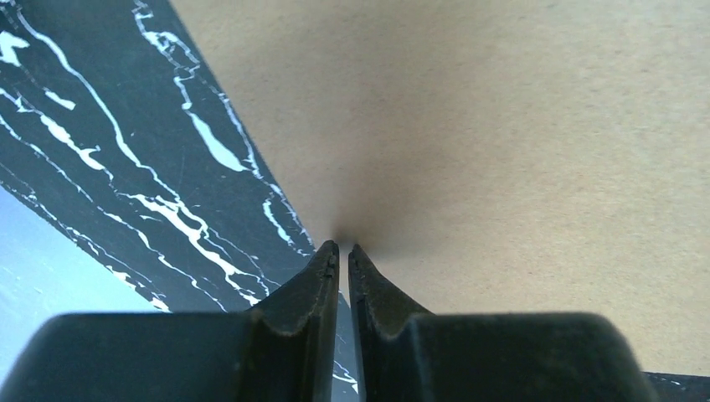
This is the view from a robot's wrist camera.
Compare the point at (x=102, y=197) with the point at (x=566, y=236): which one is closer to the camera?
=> point at (x=566, y=236)
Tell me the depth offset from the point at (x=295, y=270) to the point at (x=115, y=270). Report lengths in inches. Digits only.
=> 2.0
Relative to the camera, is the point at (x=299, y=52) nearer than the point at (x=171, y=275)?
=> yep
